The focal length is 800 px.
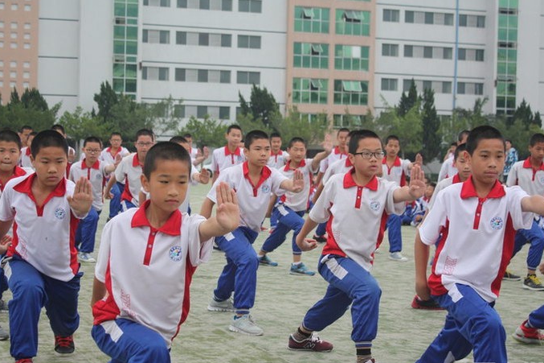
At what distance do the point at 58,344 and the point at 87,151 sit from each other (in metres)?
6.09

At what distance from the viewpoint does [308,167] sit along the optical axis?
14.1 m

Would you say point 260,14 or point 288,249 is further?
point 260,14

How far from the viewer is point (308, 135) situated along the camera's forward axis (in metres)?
51.0

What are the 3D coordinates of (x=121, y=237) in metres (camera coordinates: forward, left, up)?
(4.31, 0.80, -0.30)

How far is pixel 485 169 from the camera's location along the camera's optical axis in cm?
512

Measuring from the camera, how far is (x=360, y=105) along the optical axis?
193 ft

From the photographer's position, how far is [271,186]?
8.20 m

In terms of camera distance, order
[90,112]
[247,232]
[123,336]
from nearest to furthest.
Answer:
[123,336] → [247,232] → [90,112]

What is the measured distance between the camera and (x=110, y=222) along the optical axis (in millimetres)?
4397

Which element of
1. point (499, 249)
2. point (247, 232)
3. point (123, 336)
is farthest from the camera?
point (247, 232)

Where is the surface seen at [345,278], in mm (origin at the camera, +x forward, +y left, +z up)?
(5788, -526, -694)

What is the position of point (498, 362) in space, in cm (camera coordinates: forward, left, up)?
(447, -126, -101)

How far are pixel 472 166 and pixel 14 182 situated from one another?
3145 millimetres

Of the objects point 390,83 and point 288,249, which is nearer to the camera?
point 288,249

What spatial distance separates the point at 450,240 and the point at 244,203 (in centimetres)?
324

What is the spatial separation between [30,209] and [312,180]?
37.5 ft

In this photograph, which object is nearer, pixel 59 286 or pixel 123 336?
pixel 123 336

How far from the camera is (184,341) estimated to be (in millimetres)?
6558

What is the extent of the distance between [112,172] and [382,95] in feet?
154

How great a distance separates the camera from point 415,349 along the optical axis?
653 cm

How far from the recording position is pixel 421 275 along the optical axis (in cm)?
511

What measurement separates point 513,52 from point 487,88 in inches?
128
